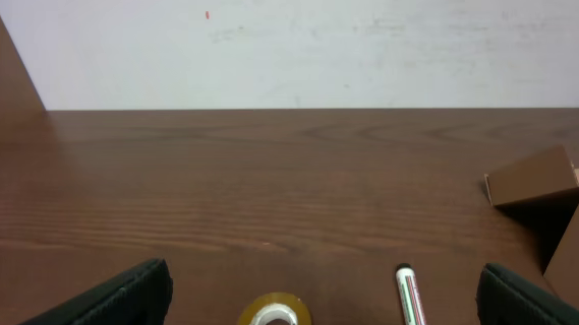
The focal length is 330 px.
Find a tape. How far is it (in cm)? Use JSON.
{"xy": [276, 305], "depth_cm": 25.2}
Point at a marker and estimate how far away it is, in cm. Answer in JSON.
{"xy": [405, 276], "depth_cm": 27.5}
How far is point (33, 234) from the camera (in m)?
0.35
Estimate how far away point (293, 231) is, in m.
0.35
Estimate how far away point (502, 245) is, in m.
0.32
